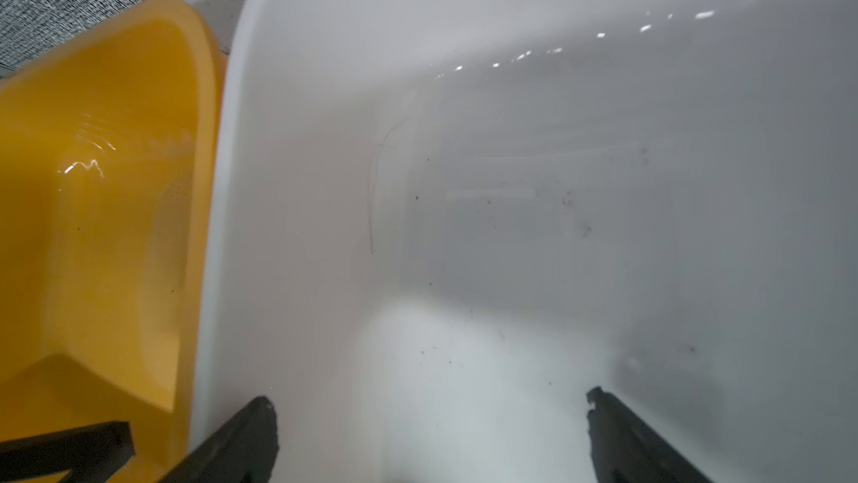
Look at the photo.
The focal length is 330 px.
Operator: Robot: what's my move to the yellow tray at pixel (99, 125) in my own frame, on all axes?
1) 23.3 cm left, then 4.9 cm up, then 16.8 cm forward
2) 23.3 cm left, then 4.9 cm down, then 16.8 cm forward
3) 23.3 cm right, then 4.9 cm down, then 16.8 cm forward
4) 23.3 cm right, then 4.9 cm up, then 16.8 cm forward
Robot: 1
